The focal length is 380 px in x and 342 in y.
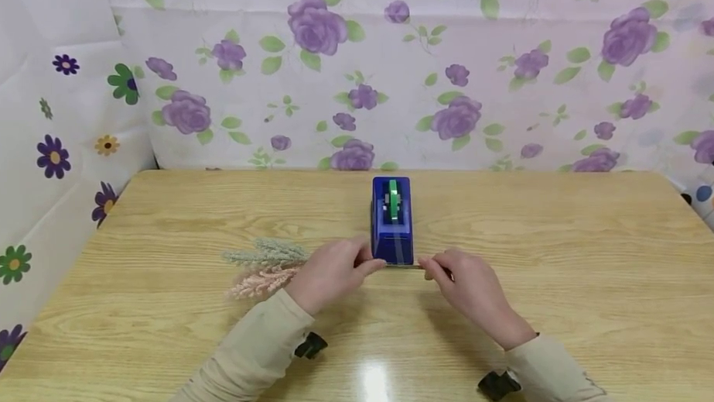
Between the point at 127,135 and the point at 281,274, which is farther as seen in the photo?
the point at 127,135

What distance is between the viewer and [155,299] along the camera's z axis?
0.513 meters

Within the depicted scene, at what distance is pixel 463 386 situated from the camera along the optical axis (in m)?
0.430

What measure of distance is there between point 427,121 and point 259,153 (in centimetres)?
31.0

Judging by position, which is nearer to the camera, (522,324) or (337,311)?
(522,324)

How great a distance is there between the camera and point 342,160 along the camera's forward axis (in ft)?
2.393

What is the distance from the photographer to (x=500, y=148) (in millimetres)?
718

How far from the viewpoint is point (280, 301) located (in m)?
0.370

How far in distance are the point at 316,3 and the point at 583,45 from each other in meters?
0.398

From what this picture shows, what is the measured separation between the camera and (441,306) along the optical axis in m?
0.509

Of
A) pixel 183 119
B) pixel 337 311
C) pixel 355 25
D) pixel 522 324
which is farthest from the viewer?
pixel 183 119

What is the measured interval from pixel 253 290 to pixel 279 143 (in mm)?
348

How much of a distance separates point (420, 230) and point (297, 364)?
0.299 meters

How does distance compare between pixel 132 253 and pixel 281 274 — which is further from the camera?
pixel 132 253

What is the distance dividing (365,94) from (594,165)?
1.539 feet

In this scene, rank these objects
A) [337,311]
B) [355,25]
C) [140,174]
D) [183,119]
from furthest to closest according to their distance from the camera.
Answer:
[140,174]
[183,119]
[355,25]
[337,311]

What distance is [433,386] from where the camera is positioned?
1.413ft

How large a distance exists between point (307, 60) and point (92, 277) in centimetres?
47.5

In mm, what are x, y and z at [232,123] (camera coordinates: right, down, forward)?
(-214, -146, 665)

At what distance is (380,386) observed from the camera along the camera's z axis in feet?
1.396

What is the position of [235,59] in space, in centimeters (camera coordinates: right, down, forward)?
(-18.1, -23.3, 58.4)

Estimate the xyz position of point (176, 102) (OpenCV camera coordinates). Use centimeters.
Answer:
(-29.4, -17.5, 63.1)

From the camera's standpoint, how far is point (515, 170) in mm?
748
